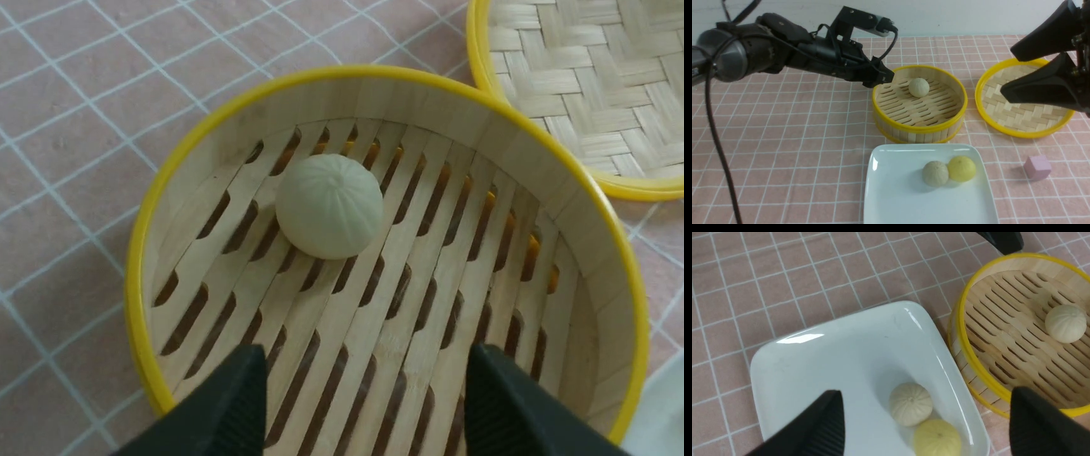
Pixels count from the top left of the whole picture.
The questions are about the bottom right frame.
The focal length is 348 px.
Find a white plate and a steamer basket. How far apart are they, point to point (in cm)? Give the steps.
White plate: pixel (832, 360), depth ~ 45.0 cm
Steamer basket: pixel (966, 347), depth ~ 41.8 cm
Gap across the image ~ 16.9 cm
Depth gap = 45.0 - 41.8 = 3.2 cm
Straight-line distance = sqrt(gap across the image**2 + depth gap**2) = sqrt(16.9**2 + 3.2**2) = 17.2 cm
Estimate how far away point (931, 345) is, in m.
0.470
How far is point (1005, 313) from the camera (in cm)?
48.7
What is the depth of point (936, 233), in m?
0.569
